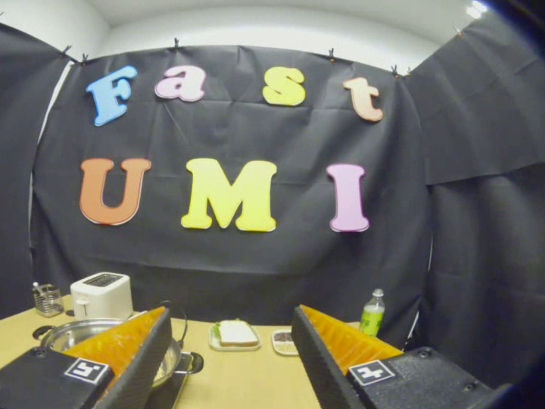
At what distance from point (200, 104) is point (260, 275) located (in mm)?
823

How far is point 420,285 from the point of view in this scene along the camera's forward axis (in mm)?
896

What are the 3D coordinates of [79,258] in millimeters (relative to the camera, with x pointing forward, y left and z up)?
(708, 743, -236)

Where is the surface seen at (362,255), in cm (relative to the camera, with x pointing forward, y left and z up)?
(92.0, -36.9, -22.5)

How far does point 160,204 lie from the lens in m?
0.832

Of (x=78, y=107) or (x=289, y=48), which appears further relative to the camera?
(x=289, y=48)

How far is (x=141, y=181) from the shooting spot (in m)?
0.819

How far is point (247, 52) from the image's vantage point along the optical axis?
1.015 meters

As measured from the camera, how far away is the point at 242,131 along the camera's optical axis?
941 millimetres

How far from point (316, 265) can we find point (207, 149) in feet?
2.158

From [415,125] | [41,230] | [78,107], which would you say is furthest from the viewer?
[415,125]

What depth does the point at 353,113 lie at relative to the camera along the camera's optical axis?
1015 millimetres

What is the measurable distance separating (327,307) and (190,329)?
54.0 centimetres

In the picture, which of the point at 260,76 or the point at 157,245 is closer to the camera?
the point at 157,245

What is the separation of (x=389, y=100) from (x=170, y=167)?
1120 millimetres

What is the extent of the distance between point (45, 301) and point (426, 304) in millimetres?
1434

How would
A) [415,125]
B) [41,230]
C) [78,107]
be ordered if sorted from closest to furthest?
[41,230], [78,107], [415,125]

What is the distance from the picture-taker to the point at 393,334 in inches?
33.91

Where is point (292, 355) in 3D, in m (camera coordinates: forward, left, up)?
(0.528, -0.072, -0.447)

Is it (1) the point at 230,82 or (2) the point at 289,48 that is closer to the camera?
(1) the point at 230,82

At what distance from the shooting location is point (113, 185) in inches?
30.77

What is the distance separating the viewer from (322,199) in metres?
0.938

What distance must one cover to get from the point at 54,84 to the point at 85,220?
0.842 metres
